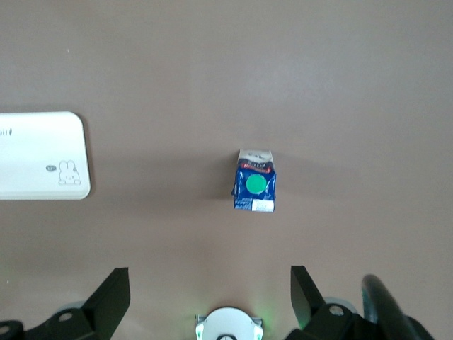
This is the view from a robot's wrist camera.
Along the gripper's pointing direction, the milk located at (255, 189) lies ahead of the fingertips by 31.4 cm.
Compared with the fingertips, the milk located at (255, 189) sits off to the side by 6.1 cm to the right.
